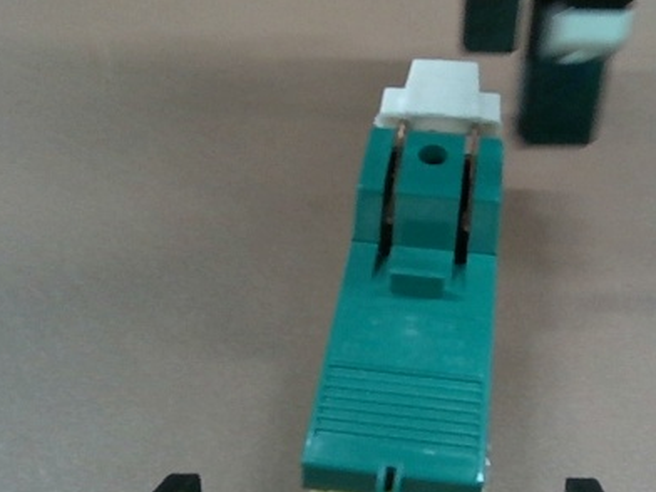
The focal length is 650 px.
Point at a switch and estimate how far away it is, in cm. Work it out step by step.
Position in the image: (405, 317)
Endpoints: (341, 283), (494, 296)
Size in the image = sqrt((494 - 341)**2 + (296 - 283)**2) = 154 px
Real size ~ 4.2 cm
Distance = focal length * real size / size in the image = 650 * 4.2 / 154 = 17.7 cm
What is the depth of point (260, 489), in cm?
17.3
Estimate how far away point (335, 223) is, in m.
0.235
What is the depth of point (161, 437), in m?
0.182
